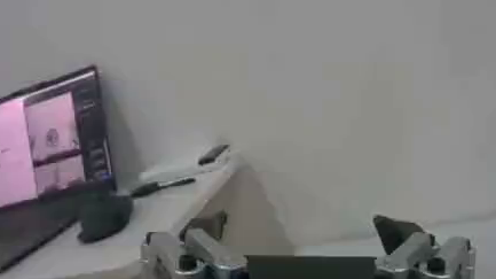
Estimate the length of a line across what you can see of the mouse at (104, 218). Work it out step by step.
Physical size ≈ 6.5 cm
Opposite edges: (80, 218), (128, 218)
Size in the image = 128 - 80 = 48 px
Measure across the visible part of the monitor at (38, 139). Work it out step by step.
Physical size ≈ 23.6 cm
Opposite edges: (29, 88), (50, 196)
Size in the image = √((50 - 29)² + (196 - 88)²) = 110 px
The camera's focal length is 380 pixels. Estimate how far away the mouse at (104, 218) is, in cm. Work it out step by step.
Depth = focal length × physical size / size in the image = 380 × 6.5 / 48 = 51.5 cm
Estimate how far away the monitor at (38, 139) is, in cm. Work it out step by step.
Depth = focal length × physical size / size in the image = 380 × 23.6 / 110 = 81.5 cm
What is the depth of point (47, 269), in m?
0.464
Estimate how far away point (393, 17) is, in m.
0.609
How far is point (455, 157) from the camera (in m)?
0.634
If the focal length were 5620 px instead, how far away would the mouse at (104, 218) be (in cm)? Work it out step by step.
Depth = focal length × physical size / size in the image = 5620 × 6.5 / 48 = 761.0 cm
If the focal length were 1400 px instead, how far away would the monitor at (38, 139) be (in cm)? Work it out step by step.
Depth = focal length × physical size / size in the image = 1400 × 23.6 / 110 = 300.4 cm
